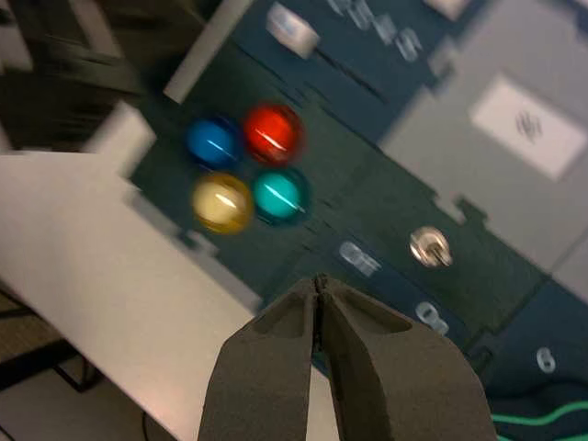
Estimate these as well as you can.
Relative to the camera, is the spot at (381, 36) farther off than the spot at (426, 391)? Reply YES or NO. YES
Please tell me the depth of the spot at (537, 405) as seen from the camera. 184 mm
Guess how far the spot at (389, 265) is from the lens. 200 mm
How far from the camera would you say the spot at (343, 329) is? 100 mm
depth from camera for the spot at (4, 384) 481 mm
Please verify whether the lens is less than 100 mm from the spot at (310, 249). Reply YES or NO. NO
